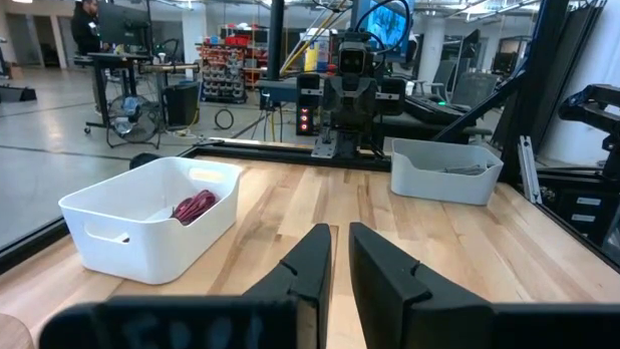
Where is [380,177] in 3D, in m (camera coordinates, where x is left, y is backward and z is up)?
(-0.112, -0.520, -0.004)

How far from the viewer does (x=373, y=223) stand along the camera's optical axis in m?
0.403

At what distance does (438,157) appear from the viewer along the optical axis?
58.9cm

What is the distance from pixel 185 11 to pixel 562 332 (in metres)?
4.197

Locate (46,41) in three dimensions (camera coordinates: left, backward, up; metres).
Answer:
(3.024, -3.697, 1.525)

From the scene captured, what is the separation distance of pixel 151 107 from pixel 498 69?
10.369ft

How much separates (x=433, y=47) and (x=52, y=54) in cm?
421.7

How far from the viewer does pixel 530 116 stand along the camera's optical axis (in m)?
0.644

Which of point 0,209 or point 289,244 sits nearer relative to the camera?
point 289,244

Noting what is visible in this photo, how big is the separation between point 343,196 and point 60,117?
3.927m

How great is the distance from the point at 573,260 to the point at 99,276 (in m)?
0.486

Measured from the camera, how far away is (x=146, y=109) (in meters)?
3.037

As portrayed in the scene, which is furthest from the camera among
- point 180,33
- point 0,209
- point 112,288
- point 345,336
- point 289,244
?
point 180,33

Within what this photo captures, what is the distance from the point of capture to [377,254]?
8.0cm

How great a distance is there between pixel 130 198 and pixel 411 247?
12.55 inches

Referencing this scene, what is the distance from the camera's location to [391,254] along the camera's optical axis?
0.263 ft

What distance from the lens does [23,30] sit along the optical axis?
3.618 m

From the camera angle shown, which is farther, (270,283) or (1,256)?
(1,256)

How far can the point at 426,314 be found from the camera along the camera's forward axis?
0.052 m

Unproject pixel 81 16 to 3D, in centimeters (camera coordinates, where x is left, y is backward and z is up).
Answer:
(194.5, -274.6, 134.5)

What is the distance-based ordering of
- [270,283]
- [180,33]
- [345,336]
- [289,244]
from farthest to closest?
[180,33]
[289,244]
[345,336]
[270,283]

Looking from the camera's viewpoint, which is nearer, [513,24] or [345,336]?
[345,336]

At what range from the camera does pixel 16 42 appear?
362.4cm
